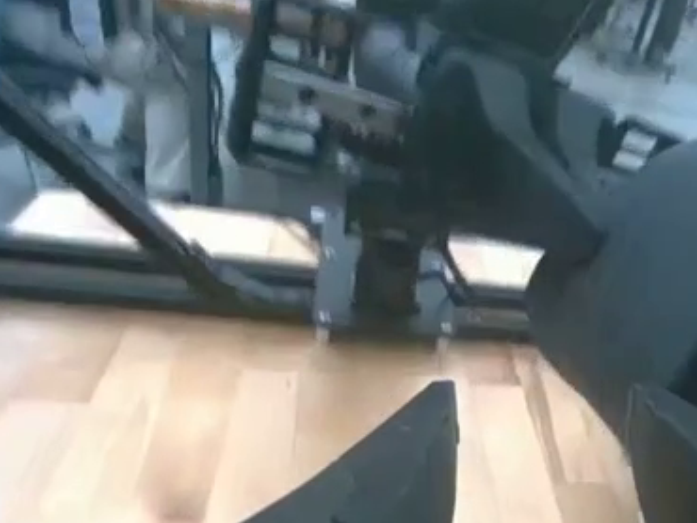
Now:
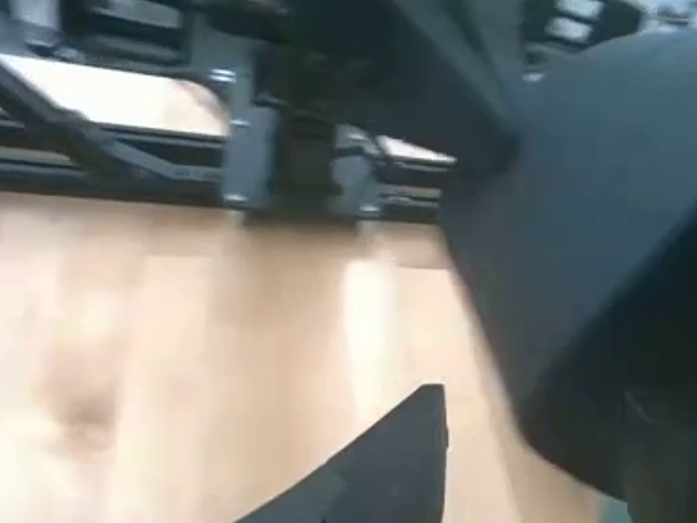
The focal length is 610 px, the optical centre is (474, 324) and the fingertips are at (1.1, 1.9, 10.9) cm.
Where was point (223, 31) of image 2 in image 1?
[344, 151]
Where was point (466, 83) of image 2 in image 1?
[556, 189]
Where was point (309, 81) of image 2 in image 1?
[417, 196]
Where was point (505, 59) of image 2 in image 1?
[586, 173]
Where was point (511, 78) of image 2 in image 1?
[591, 186]
